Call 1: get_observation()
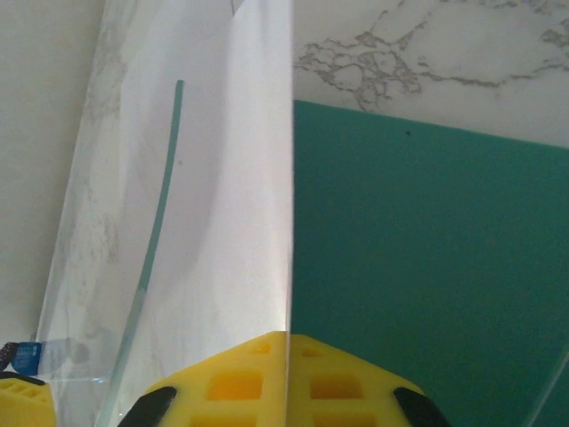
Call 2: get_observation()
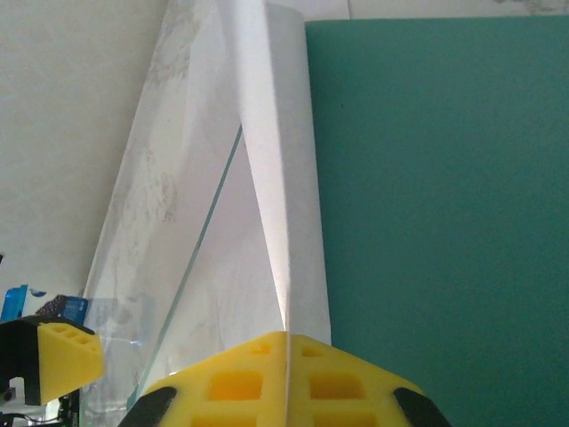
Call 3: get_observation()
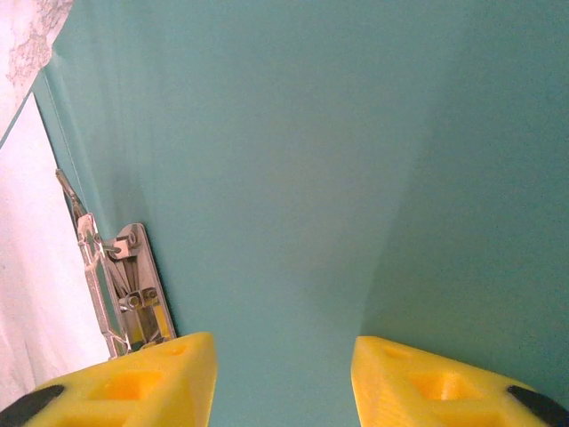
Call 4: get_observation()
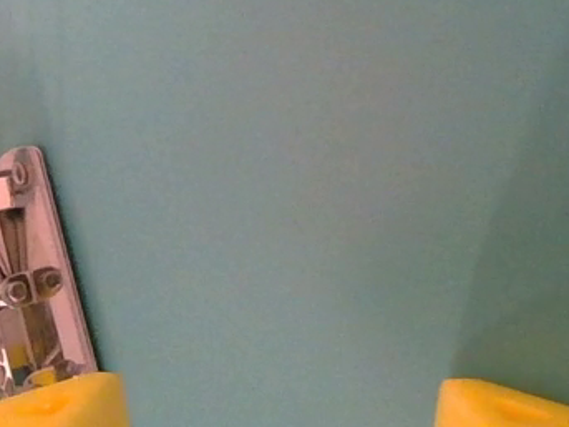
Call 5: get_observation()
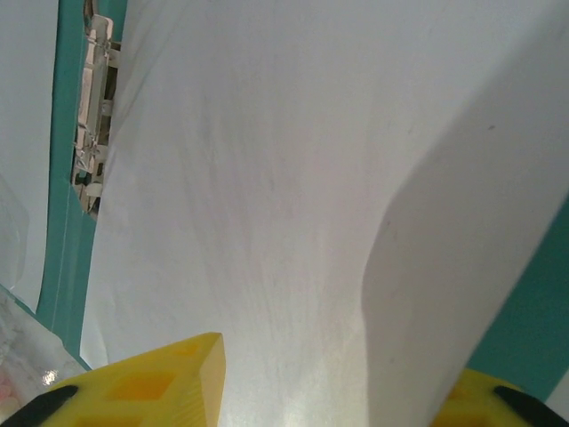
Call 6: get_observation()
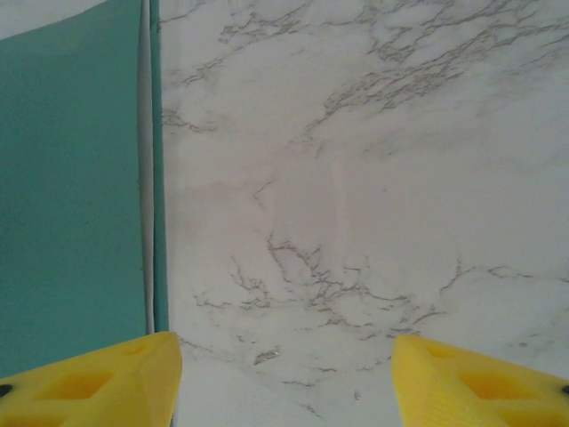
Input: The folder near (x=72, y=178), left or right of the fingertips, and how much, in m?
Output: left by 0.155
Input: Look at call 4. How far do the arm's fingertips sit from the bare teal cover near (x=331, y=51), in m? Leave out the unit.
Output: 0.052
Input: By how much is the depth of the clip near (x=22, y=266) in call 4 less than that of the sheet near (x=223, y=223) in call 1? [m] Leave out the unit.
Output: 0.031
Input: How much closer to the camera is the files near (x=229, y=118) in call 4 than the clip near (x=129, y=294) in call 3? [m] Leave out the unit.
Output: 0.030
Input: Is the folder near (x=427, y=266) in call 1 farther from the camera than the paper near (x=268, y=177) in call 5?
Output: No
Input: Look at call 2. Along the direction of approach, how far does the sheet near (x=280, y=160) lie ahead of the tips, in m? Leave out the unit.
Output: 0.089
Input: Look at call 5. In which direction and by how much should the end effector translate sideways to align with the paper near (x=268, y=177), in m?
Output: left by 0.008
